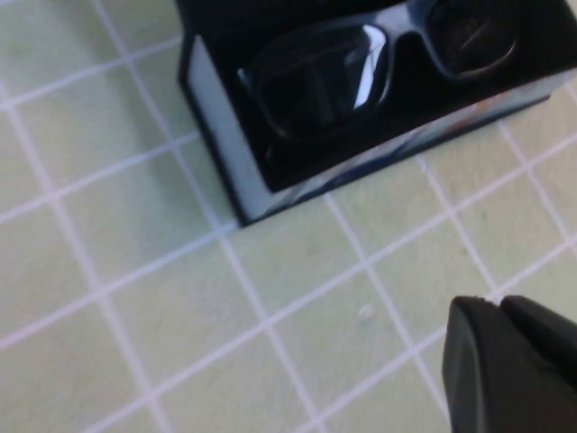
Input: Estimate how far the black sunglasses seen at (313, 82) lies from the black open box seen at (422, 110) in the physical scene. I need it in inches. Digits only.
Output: 1.7
